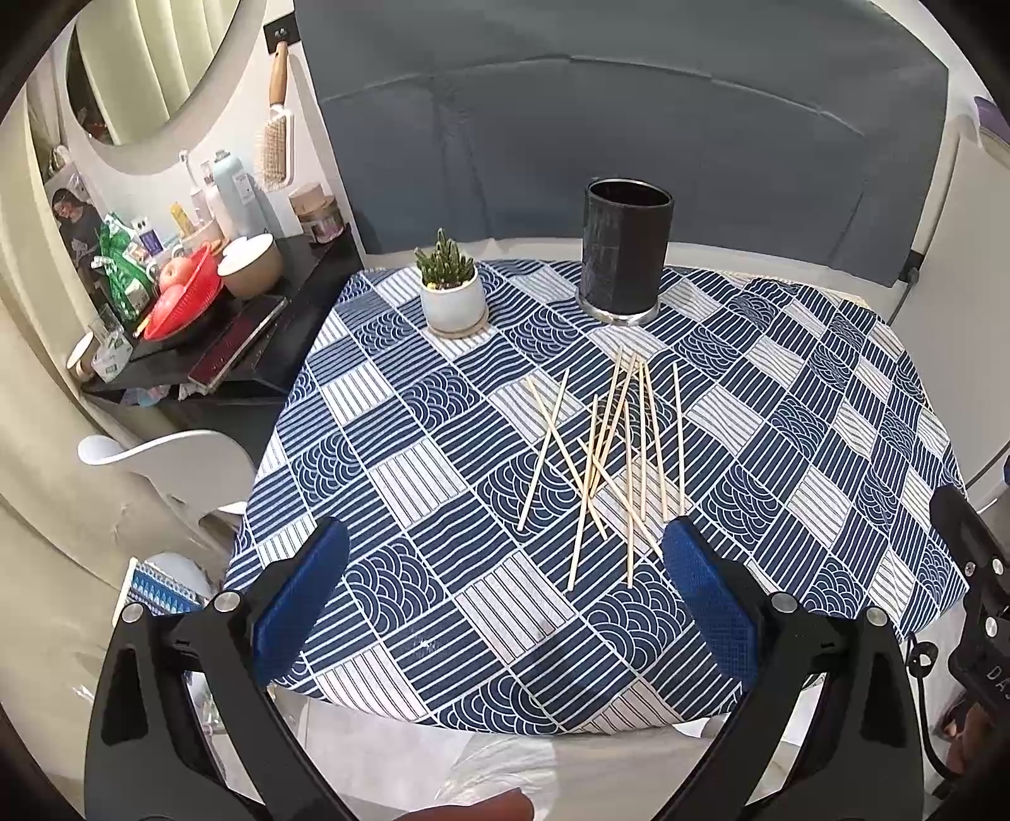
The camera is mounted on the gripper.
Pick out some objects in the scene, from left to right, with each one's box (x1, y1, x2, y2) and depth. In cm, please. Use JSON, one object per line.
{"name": "white plastic chair", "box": [78, 430, 256, 550], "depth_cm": 49.6}
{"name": "red plastic basket", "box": [143, 243, 223, 341], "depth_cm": 42.4}
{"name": "light blue bottle", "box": [213, 150, 267, 237], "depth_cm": 46.7}
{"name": "beige bowl", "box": [218, 234, 283, 299], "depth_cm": 43.9}
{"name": "wooden hair brush", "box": [256, 40, 294, 192], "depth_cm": 39.3}
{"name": "potted cactus", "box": [415, 229, 487, 338], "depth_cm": 43.9}
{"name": "black cylindrical container", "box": [579, 179, 674, 325], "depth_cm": 37.1}

